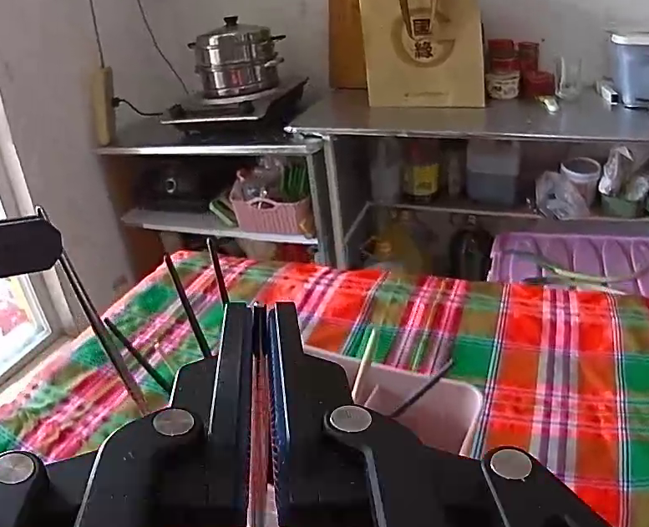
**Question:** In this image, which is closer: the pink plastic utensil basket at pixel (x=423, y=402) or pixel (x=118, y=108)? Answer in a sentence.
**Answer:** In the depth comparison of the pink plastic utensil basket at pixel (x=423, y=402) and pixel (x=118, y=108), the closer one is the pink plastic utensil basket at pixel (x=423, y=402).

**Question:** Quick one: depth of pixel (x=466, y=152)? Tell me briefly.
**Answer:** The camera is separated from pixel (x=466, y=152) by 1.45m.

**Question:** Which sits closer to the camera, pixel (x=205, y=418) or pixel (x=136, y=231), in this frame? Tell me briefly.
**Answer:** Depth-wise, of pixel (x=205, y=418) and pixel (x=136, y=231), the nearer is pixel (x=205, y=418).

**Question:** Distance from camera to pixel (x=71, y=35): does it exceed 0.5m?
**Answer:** yes

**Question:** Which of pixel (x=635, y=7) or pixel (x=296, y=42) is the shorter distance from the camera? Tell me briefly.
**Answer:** Depth-wise, of pixel (x=635, y=7) and pixel (x=296, y=42), the nearer is pixel (x=635, y=7).

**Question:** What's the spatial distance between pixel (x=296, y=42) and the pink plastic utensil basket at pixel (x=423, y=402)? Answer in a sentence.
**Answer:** The estimated distance from the pink plastic utensil basket at pixel (x=423, y=402) to pixel (x=296, y=42) is 1.49m.

